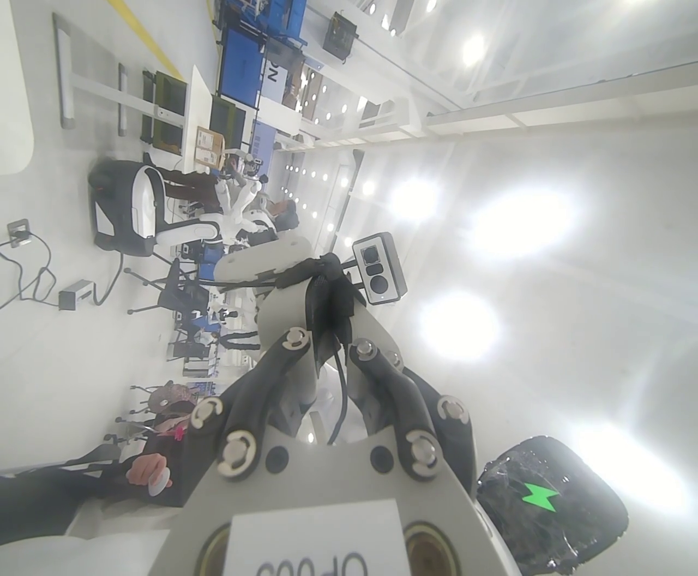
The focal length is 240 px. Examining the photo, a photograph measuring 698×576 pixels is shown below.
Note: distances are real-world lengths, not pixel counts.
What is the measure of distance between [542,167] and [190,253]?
4903mm

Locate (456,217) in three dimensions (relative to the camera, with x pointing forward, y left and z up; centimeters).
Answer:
(396.1, -197.4, 111.3)

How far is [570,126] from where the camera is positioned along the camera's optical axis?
2.923 metres

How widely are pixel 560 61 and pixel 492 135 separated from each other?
96.3 cm

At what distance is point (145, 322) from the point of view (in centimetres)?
320.6

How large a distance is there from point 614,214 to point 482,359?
206.2 centimetres

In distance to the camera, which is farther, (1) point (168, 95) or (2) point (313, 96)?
(2) point (313, 96)

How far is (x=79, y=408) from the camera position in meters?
2.043

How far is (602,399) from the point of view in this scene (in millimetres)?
2332

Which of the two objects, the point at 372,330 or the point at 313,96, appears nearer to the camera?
the point at 372,330

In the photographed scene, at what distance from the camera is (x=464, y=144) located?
4146 millimetres

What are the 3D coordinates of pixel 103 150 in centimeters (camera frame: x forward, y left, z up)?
(173.5, 166.0, 96.6)

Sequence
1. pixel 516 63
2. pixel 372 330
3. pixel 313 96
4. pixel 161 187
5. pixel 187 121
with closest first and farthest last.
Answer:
pixel 372 330 → pixel 187 121 → pixel 161 187 → pixel 516 63 → pixel 313 96

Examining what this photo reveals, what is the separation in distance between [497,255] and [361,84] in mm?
4303

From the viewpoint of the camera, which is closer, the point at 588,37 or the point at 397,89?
the point at 588,37

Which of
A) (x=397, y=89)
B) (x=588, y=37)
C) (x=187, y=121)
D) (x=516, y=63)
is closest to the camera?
(x=187, y=121)

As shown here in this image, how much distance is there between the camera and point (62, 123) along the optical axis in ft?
4.416

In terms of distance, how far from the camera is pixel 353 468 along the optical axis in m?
0.062

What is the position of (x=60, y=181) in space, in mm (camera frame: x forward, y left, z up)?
(1393, 1578, 601)

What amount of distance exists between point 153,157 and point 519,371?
15.487 ft

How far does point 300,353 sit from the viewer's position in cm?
8.8

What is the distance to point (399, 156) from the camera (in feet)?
17.637

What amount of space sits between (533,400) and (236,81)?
21.289 ft
